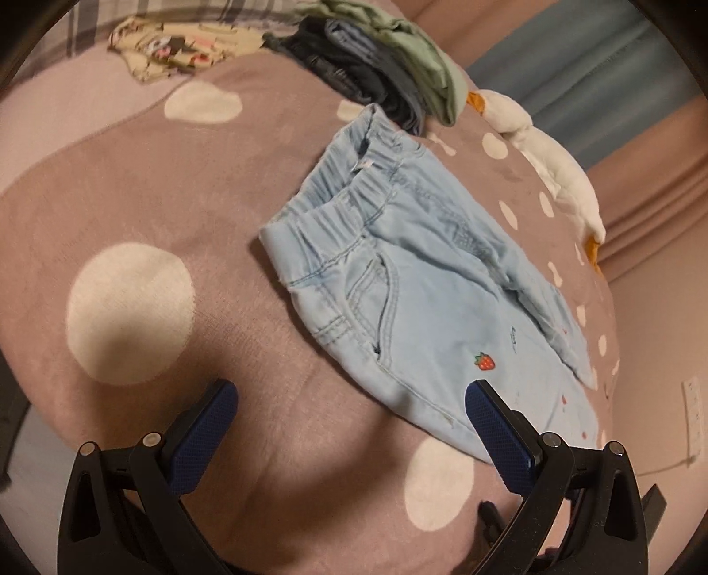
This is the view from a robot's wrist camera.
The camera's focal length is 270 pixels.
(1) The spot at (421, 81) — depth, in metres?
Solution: 0.261 m.
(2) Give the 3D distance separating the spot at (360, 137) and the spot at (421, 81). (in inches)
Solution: 7.2 in.
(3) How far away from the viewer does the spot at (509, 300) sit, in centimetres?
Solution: 27.4 cm.
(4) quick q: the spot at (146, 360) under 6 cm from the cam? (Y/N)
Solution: N.
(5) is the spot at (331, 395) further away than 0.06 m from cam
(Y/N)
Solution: Y.
